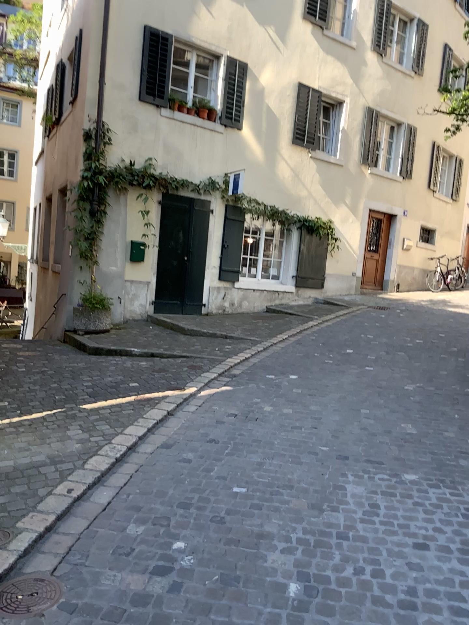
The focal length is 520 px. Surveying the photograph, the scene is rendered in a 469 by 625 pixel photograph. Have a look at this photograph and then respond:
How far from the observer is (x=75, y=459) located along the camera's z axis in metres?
3.53

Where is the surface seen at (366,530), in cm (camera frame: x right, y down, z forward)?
(72, 121, 285)

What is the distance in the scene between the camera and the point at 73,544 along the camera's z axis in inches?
102

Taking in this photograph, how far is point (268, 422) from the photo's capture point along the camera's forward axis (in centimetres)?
455

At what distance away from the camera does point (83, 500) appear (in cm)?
301

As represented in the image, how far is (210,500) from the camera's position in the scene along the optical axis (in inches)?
122

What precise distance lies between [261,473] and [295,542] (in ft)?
2.72

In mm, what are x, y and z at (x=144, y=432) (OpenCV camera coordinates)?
(-734, 976, 4141)

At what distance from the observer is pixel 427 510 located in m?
3.11

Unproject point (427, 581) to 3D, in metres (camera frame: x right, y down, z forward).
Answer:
(0.90, 1.27, 2.42)

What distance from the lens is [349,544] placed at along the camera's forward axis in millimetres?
2701

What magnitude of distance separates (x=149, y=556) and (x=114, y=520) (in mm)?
397

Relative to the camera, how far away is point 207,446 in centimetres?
394

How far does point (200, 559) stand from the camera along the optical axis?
2.51 m

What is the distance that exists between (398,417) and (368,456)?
108 cm
